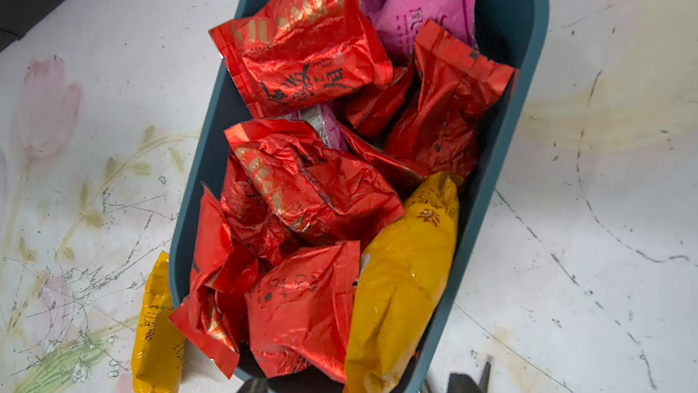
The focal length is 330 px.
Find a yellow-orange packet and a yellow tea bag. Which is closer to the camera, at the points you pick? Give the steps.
Yellow-orange packet: at (402, 285), depth ≈ 12.5 cm
Yellow tea bag: at (155, 337), depth ≈ 23.1 cm
Compare the depths: 12.5 < 23.1
Answer: yellow-orange packet
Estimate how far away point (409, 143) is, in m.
0.181
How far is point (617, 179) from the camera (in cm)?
18.6
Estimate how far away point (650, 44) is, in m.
0.184
